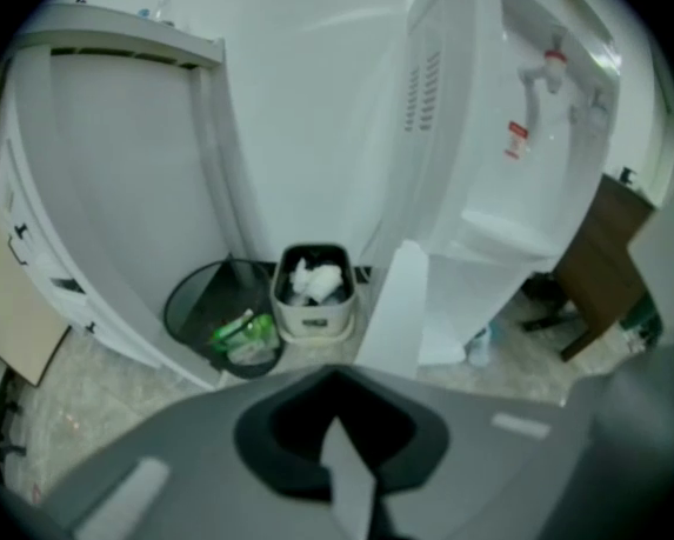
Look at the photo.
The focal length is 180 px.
Need depth of point x=380, y=185 from the camera.

~469 mm.

the depth at point x=267, y=152?

~408 mm.

How far off is point x=418, y=218 from whoever took this picture?

~237 mm.

I need the actual distance from point x=285, y=233 to point x=252, y=138, not the on-screen one.

~298 mm.

How far is point x=252, y=138 from me, looking through this camera?

~381 mm.

